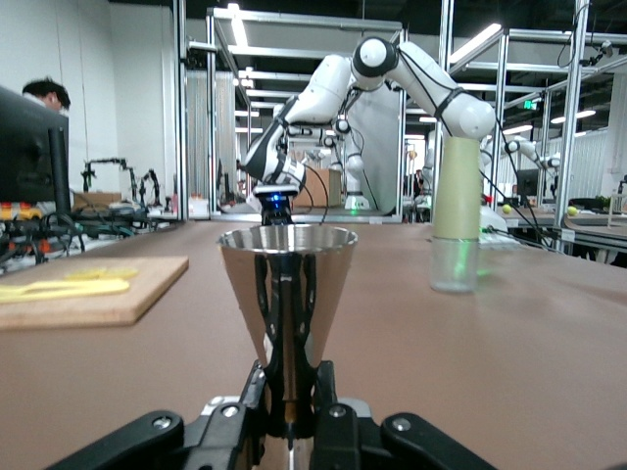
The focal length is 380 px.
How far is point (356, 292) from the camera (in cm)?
57.7
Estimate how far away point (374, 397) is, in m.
0.282
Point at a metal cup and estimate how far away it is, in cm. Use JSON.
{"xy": [286, 290], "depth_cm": 10.6}
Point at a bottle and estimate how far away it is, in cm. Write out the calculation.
Position in the image: (456, 214)
Edge pixels: (453, 292), (460, 138)
Span in pixels = √((460 − 453)² + (292 − 138)²) = 154 px
Real span ≈ 22.9 cm
Distance from the camera = focal length × real span / span in pixels = 380 × 22.9 / 154 = 56.5 cm
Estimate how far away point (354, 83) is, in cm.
106.1
